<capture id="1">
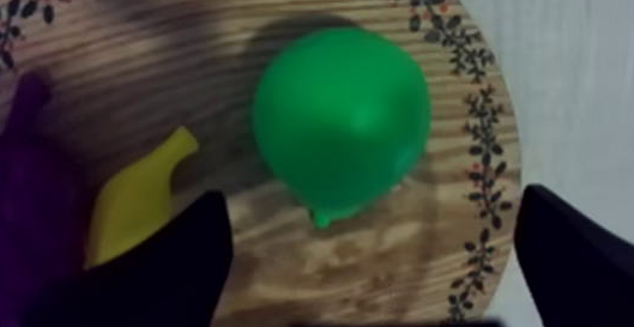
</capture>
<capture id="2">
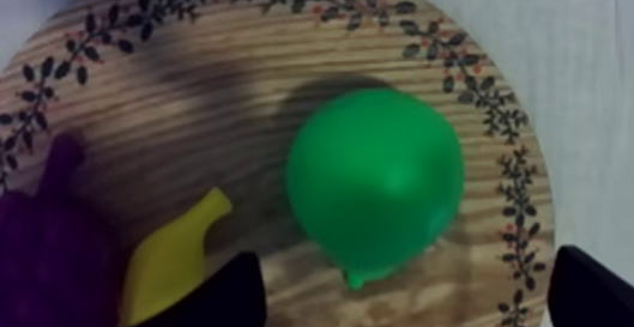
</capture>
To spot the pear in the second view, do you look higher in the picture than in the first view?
no
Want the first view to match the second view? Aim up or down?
up
